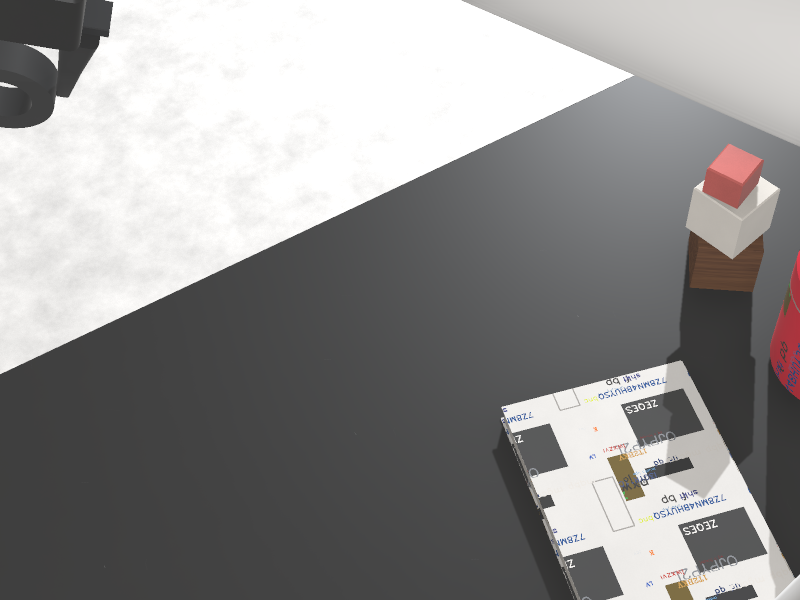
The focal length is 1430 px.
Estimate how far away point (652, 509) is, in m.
0.875
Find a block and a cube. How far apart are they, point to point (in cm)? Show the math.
Block: pixel (732, 176), depth ≈ 91.8 cm
Cube: pixel (730, 220), depth ≈ 93.5 cm
Difference in the image plane ≈ 2.7 cm
Depth difference = 93.5 - 91.8 = 1.7 cm
Straight-line distance = sqrt(difference in the image plane^2 + depth difference^2) = sqrt(2.7^2 + 1.7^2) = 3.2 cm
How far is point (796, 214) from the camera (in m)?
1.040
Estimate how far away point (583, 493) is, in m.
0.883
